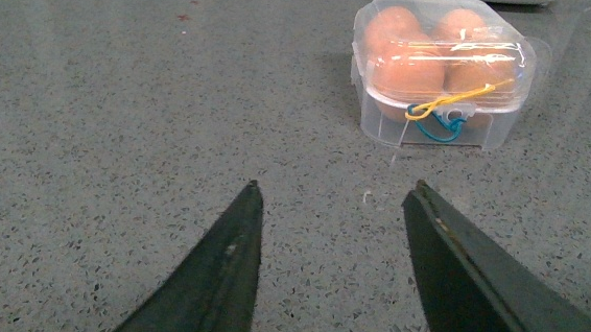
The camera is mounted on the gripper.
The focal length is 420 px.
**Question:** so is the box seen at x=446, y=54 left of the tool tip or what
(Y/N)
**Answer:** N

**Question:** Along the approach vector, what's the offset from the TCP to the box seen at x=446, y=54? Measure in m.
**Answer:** approximately 0.146 metres

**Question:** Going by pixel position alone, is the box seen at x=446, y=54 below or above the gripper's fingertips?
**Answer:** above

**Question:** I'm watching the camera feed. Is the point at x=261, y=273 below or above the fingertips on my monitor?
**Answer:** below

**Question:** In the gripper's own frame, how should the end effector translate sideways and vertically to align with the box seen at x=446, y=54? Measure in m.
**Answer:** right by 0.080 metres; down by 0.025 metres

